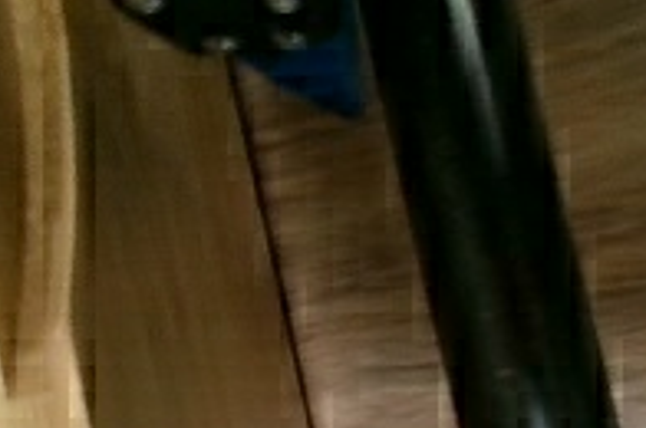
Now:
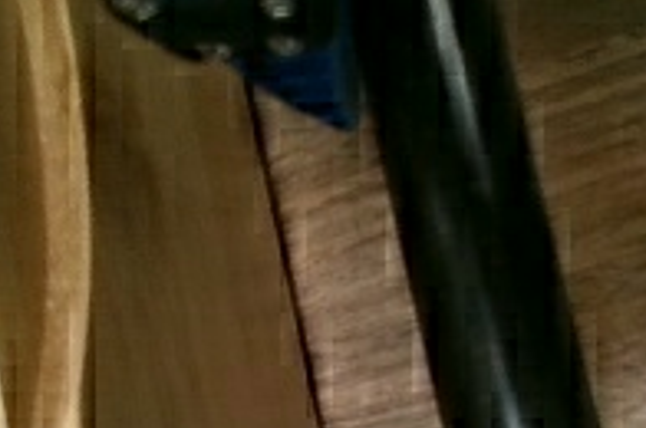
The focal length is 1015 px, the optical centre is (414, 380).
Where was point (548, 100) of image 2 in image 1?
out of view
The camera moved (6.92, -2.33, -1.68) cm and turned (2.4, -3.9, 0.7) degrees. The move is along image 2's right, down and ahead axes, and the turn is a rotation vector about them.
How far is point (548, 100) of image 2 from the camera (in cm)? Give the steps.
In image 1: out of view, so can't triangulate
Depth by eye ~ 21.0 cm
